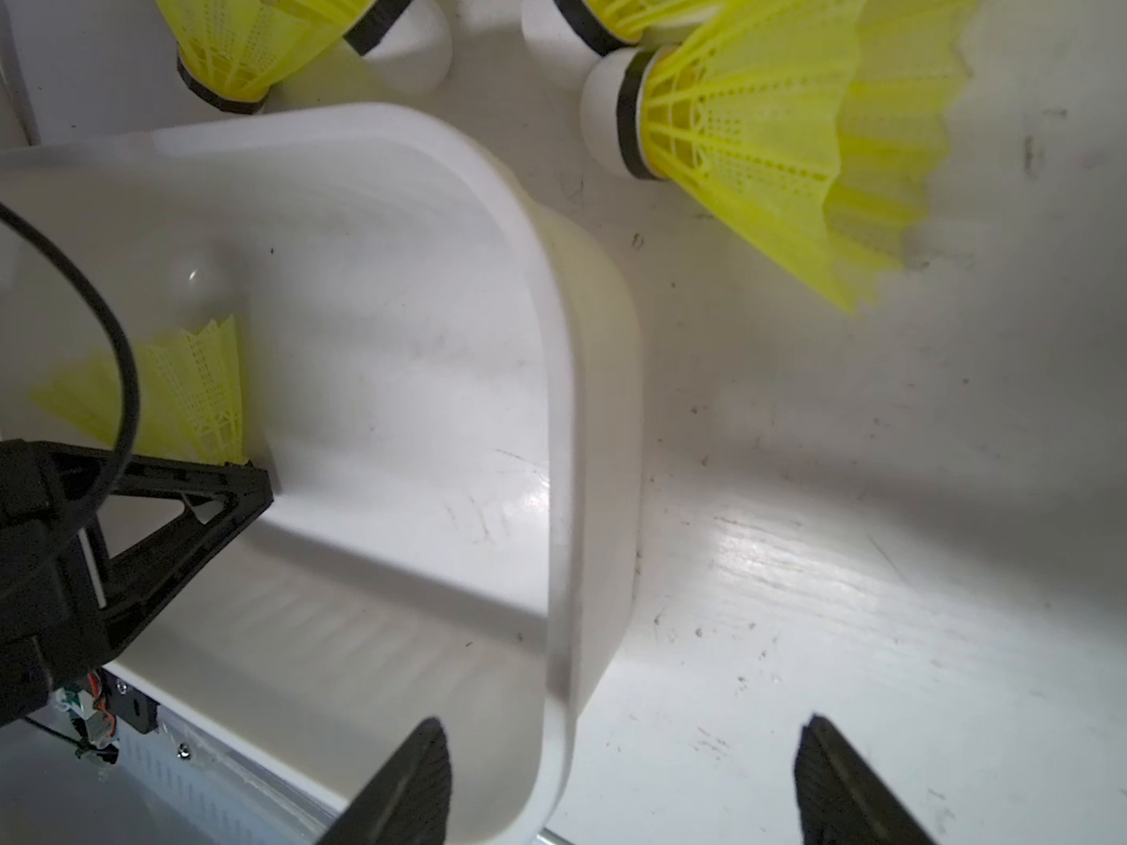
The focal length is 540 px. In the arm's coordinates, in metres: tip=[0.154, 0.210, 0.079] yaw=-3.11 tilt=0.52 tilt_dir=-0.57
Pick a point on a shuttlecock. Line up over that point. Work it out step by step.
Shuttlecock: pixel (190, 366)
Going straight down, the gripper lands at: (719, 582)
Gap right in the picture ≈ -0.195 m
Gap up in the picture ≈ 0.054 m
Picture right, in the arm's axes = (cos(yaw), sin(yaw)) = (cos(-3.11), sin(-3.11)) = (-1.000, -0.032)
Picture up, in the arm's axes = (-sin(yaw), cos(yaw)) = (0.032, -1.000)
Move = gap right * picture right + gap up * picture up = -0.195 * (-1.000, -0.032) + 0.054 * (0.032, -1.000) = (0.197, -0.048) m
Goal = tip + move = (0.154, 0.210) + (0.197, -0.048) = (0.351, 0.162) m
Distance to move = sqrt(0.197^2 + (-0.048)^2) = 0.203 m
Lined up before moving (within 0.02 m)? 0.203 >= 0.02, so no
